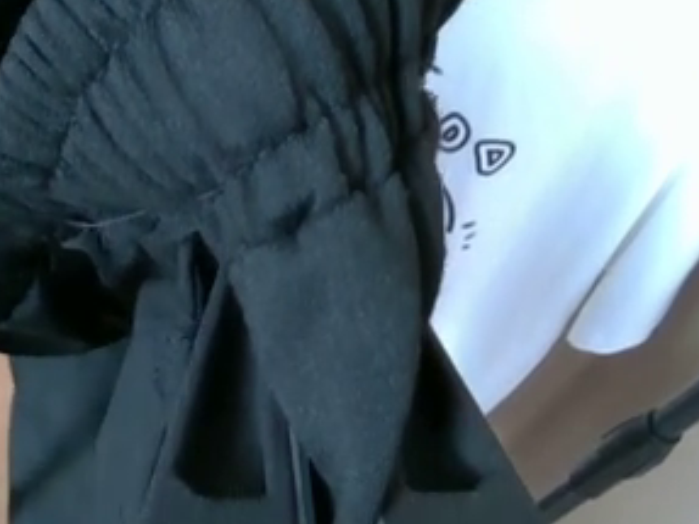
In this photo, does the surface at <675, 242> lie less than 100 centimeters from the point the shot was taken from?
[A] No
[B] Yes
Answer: B
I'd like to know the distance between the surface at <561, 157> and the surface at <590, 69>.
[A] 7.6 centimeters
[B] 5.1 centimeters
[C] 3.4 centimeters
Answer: A
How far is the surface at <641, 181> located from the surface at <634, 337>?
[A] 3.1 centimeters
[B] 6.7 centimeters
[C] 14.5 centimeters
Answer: C
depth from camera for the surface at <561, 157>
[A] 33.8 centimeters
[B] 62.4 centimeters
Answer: B
